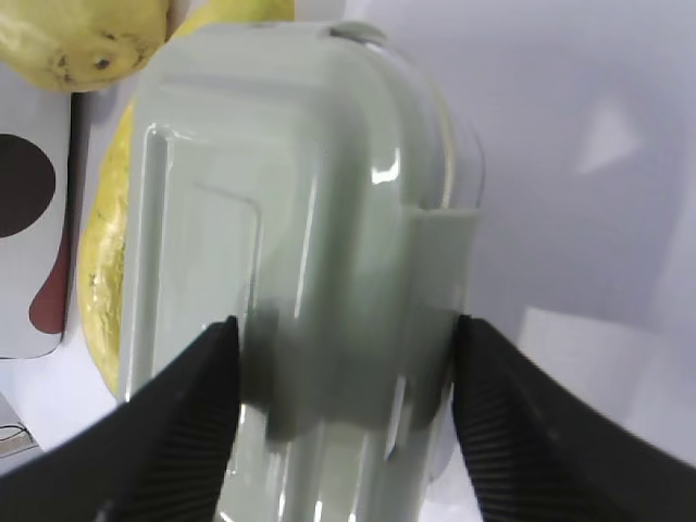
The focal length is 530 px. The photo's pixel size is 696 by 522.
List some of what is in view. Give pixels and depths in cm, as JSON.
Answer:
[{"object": "banana", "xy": [103, 283], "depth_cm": 22.1}]

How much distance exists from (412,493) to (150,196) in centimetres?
8.9

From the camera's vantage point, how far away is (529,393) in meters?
0.09

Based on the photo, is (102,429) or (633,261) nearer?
(102,429)

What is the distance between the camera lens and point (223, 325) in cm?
11.0

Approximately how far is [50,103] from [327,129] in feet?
0.80

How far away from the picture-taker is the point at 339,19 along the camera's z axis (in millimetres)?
174

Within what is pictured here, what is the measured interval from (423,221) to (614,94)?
63 mm

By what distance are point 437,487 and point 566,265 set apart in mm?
80

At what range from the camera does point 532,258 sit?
0.451ft

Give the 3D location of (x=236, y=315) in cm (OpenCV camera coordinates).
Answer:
(-2.4, 1.6, 11.4)

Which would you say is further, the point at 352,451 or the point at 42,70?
the point at 42,70

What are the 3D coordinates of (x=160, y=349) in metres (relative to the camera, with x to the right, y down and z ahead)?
(-0.049, 0.028, 0.139)

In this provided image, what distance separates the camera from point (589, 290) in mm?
128

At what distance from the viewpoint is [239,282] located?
0.11m

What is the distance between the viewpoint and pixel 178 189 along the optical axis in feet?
0.41

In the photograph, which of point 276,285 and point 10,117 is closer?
point 276,285

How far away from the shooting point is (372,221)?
9.2 cm
